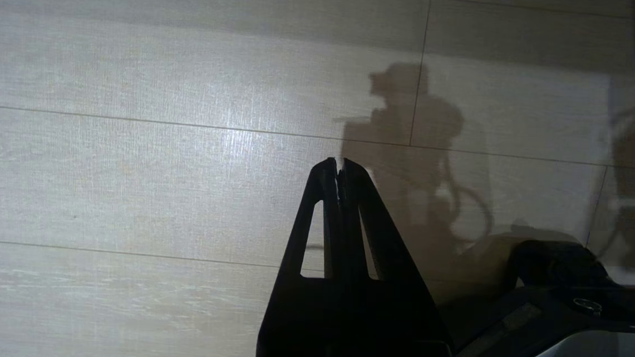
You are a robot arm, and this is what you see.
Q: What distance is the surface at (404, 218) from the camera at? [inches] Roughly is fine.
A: 21 inches
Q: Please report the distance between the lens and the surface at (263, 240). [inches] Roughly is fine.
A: 21 inches
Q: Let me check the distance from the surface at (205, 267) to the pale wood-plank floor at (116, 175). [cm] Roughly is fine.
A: 18 centimetres
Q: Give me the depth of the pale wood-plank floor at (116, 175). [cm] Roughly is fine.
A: 50 centimetres
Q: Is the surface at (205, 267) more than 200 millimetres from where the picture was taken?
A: Yes
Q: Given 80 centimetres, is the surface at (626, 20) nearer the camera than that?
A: Yes
